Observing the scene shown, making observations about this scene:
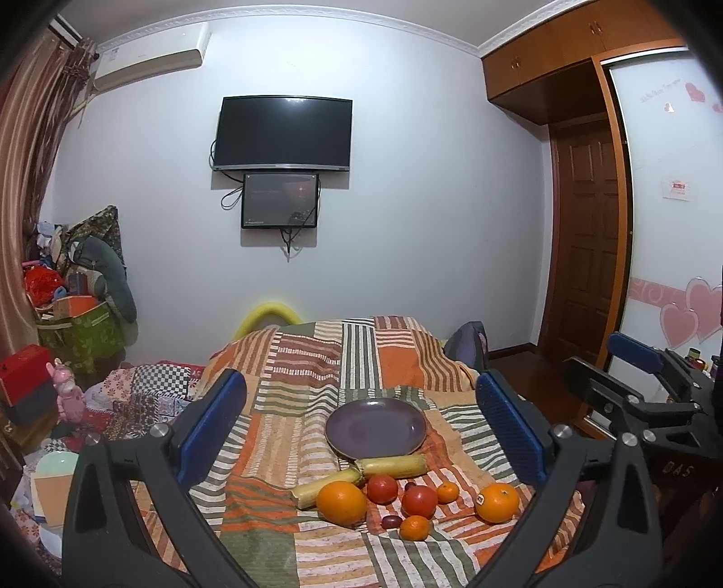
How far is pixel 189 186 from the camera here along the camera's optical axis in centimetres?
120.8

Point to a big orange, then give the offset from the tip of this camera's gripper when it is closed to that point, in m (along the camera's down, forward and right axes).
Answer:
[341,502], offset (0.223, 0.137, -0.025)

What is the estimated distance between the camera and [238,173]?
4.184 ft

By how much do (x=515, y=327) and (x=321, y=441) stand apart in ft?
6.886

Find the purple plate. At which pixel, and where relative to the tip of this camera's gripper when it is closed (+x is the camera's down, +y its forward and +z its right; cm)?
[376, 428], offset (23.1, 36.5, 2.8)

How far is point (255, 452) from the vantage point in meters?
0.403

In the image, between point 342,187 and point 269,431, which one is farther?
point 342,187

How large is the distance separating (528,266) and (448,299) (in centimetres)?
82.4

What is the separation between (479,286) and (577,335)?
3.066 ft

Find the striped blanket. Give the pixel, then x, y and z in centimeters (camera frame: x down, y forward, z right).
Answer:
(316, 362), at (18.1, 69.3, -11.6)

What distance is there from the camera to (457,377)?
716 millimetres

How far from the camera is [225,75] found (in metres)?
1.101

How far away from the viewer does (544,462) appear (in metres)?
0.058

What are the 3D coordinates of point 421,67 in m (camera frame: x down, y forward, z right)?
(-1.523, 1.396, 0.404)

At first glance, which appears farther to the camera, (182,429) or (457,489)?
(457,489)

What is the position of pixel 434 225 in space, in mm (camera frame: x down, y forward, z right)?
(-411, 1647, 449)

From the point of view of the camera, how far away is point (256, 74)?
3.792ft

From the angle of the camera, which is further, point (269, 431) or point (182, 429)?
point (269, 431)

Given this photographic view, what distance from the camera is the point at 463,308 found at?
6.019 ft

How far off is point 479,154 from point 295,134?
123.5cm
